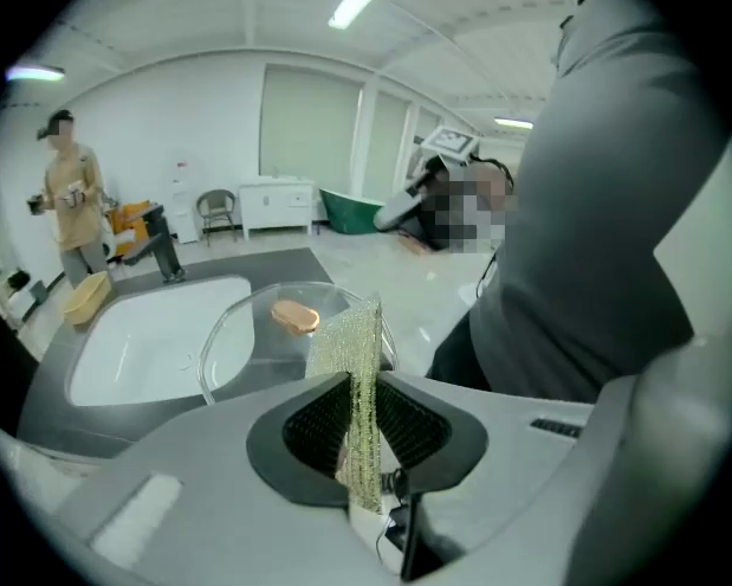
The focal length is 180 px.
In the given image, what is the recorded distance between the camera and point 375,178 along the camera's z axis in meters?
3.255

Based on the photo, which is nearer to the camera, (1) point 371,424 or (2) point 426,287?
(1) point 371,424

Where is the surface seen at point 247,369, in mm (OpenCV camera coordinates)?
(-171, 113, 221)

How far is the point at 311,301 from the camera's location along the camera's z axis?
0.359m

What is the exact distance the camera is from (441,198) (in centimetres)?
20.6

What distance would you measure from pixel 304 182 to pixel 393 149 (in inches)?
84.93

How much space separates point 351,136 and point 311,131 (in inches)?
29.65

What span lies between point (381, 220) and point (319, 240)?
252.1 cm

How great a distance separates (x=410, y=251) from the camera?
2.730m

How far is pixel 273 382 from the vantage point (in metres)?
0.217

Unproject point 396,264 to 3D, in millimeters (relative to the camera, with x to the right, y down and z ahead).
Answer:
(404, -373, 2304)

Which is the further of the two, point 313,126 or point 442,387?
point 313,126

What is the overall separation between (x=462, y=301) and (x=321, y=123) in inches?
135.24

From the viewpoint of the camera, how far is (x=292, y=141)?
2227 mm

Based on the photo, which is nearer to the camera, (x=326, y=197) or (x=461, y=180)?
(x=461, y=180)

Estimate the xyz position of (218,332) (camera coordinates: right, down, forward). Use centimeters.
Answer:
(-25.2, 6.9, 25.1)

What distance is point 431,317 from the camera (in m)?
1.581

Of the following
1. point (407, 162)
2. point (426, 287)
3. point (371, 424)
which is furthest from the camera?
point (407, 162)

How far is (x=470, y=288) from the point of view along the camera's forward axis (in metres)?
0.927

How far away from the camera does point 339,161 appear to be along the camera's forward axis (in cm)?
279.3

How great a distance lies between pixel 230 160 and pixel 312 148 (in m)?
1.354

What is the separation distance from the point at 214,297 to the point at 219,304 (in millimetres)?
33

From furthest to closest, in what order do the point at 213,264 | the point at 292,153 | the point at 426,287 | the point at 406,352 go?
the point at 292,153
the point at 426,287
the point at 406,352
the point at 213,264
